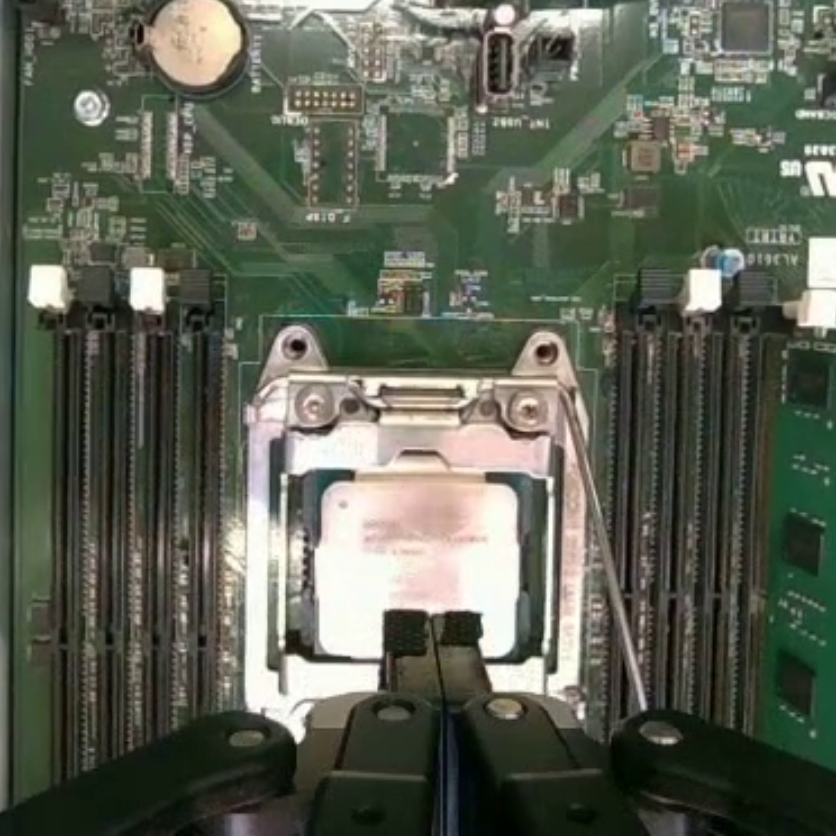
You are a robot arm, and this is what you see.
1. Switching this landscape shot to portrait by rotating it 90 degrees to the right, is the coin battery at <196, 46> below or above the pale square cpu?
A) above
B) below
A
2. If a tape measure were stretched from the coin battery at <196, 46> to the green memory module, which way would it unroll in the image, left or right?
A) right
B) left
A
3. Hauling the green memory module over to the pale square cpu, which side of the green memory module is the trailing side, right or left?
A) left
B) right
B
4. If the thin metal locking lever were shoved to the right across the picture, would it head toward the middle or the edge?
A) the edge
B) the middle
A
